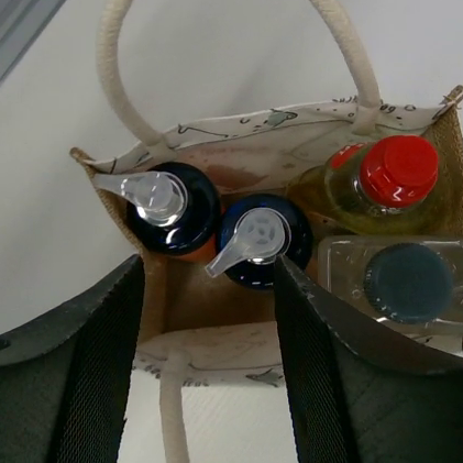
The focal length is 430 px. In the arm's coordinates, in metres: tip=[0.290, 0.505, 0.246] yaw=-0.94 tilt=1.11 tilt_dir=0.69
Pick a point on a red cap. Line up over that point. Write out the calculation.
Red cap: pixel (399, 166)
Going straight down, the gripper lands at: (222, 271)
Error right in the picture ~ 0.074 m
Error up in the picture ~ 0.038 m
Picture right, in the arm's axes = (cos(yaw), sin(yaw)) = (cos(-0.94), sin(-0.94)) = (0.590, -0.808)
Picture up, in the arm's axes = (-sin(yaw), cos(yaw)) = (0.808, 0.590)
Move = error right * picture right + error up * picture up = 0.074 * (0.590, -0.808) + 0.038 * (0.808, 0.590) = (0.074, -0.037) m
New position = tip + move = (0.290, 0.505) + (0.074, -0.037) = (0.364, 0.468) m
Distance to move = sqrt(0.074**2 + (-0.037)**2) = 0.083 m
Lined up already (within 0.02 m)? 0.083 >= 0.02, so no
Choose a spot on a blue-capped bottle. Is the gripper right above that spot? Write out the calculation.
Blue-capped bottle: pixel (263, 227)
Going straight down, the gripper lands at: (222, 271)
Error right in the picture ~ 0.019 m
Error up in the picture ~ 0.019 m
Picture right, in the arm's axes = (cos(yaw), sin(yaw)) = (cos(-0.94), sin(-0.94)) = (0.590, -0.808)
Picture up, in the arm's axes = (-sin(yaw), cos(yaw)) = (0.808, 0.590)
Move = error right * picture right + error up * picture up = 0.019 * (0.590, -0.808) + 0.019 * (0.808, 0.590) = (0.027, -0.004) m
New position = tip + move = (0.290, 0.505) + (0.027, -0.004) = (0.317, 0.501) m
Distance to move = sqrt(0.027**2 + (-0.004)**2) = 0.027 m
Lined up (within 0.02 m)? 0.027 >= 0.02, so no
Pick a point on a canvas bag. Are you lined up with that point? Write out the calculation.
Canvas bag: pixel (245, 152)
Going straight down, the gripper lands at: (222, 271)
Error right in the picture ~ 0.009 m
Error up in the picture ~ 0.082 m
Picture right, in the arm's axes = (cos(yaw), sin(yaw)) = (cos(-0.94), sin(-0.94)) = (0.590, -0.808)
Picture up, in the arm's axes = (-sin(yaw), cos(yaw)) = (0.808, 0.590)
Move = error right * picture right + error up * picture up = 0.009 * (0.590, -0.808) + 0.082 * (0.808, 0.590) = (0.072, 0.041) m
New position = tip + move = (0.290, 0.505) + (0.072, 0.041) = (0.362, 0.546) m
Distance to move = sqrt(0.072**2 + 0.041**2) = 0.083 m
Lined up (within 0.02 m)? 0.083 >= 0.02, so no
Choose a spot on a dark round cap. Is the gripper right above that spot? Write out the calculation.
Dark round cap: pixel (407, 276)
Going straight down, the gripper lands at: (222, 271)
Error right in the picture ~ 0.080 m
Error up in the picture ~ -0.004 m
Picture right, in the arm's axes = (cos(yaw), sin(yaw)) = (cos(-0.94), sin(-0.94)) = (0.590, -0.808)
Picture up, in the arm's axes = (-sin(yaw), cos(yaw)) = (0.808, 0.590)
Move = error right * picture right + error up * picture up = 0.080 * (0.590, -0.808) + (-0.004) * (0.808, 0.590) = (0.044, -0.067) m
New position = tip + move = (0.290, 0.505) + (0.044, -0.067) = (0.334, 0.438) m
Distance to move = sqrt(0.044**2 + (-0.067)**2) = 0.080 m
Lined up (within 0.02 m)? 0.080 >= 0.02, so no
